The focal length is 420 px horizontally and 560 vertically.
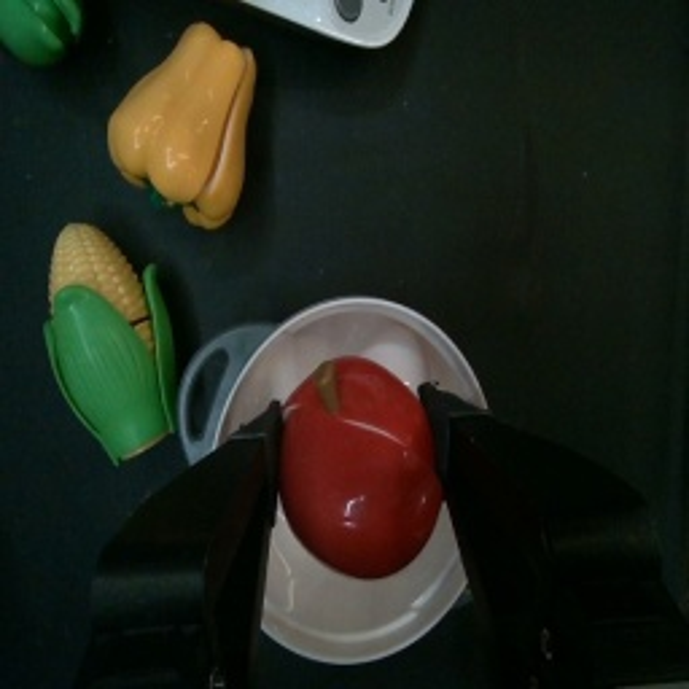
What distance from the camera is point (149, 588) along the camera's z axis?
0.226ft

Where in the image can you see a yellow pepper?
(184, 122)

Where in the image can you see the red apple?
(359, 464)

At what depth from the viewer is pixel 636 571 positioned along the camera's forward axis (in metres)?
0.072

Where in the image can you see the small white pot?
(318,625)

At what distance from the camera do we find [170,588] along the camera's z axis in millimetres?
69

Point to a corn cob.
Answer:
(103, 337)

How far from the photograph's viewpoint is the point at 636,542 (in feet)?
0.237

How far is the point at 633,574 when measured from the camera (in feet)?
0.237
